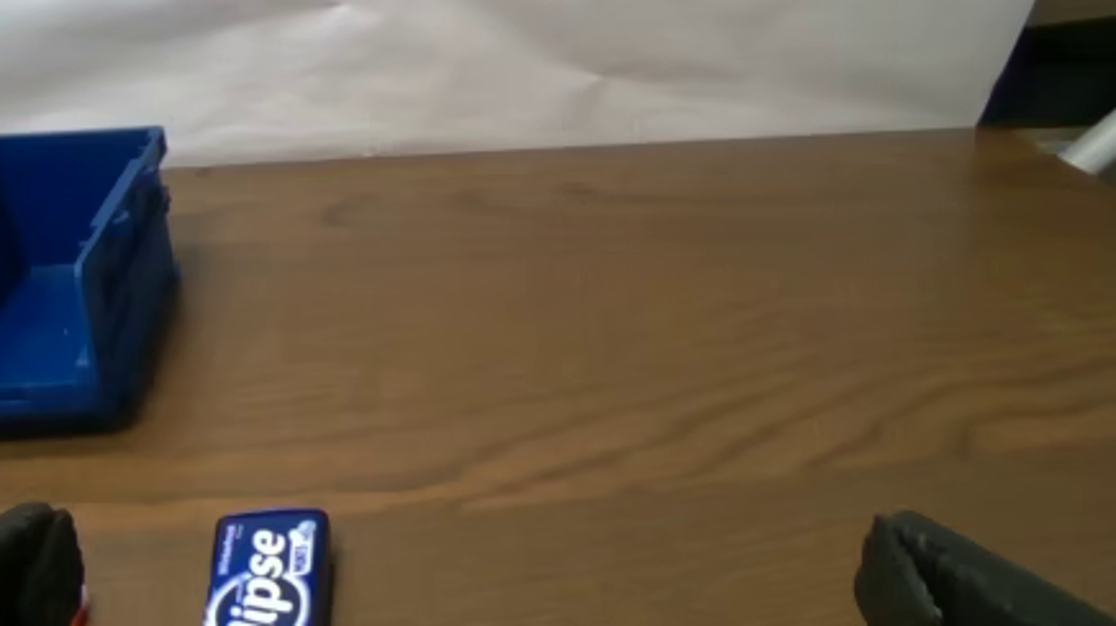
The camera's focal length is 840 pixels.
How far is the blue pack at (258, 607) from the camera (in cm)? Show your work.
Actual size ≈ 3.7 cm
Endpoints: (208, 604), (326, 613)
Size in pixels = √((326 − 208)² + (613 − 604)²) = 118 px
Depth = focal length × actual size ÷ size in pixels = 840 × 3.7 ÷ 118 = 26.3 cm
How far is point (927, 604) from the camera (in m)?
0.086
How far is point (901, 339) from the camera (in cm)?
42.8
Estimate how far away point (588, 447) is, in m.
0.358
